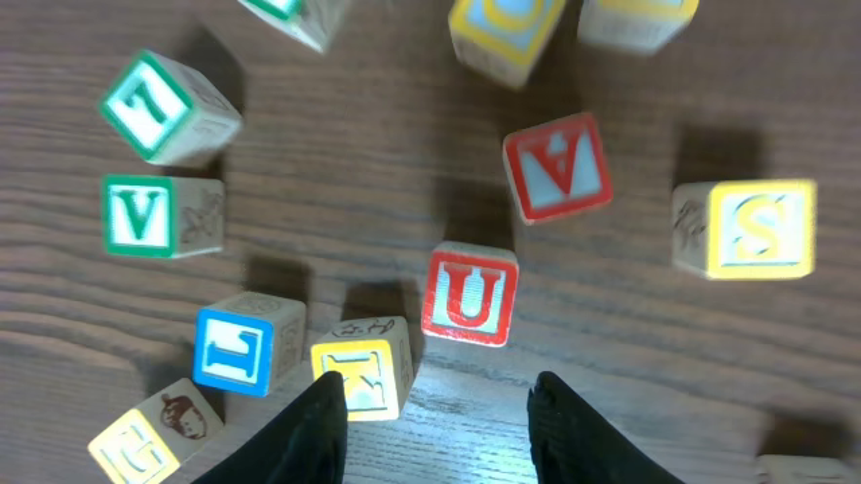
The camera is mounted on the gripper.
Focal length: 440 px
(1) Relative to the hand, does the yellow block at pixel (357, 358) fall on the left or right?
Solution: Left.
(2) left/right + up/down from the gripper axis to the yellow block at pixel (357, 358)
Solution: 1.0 inches to the left and 1.3 inches down.
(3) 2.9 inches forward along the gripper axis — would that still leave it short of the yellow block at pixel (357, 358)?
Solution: No.
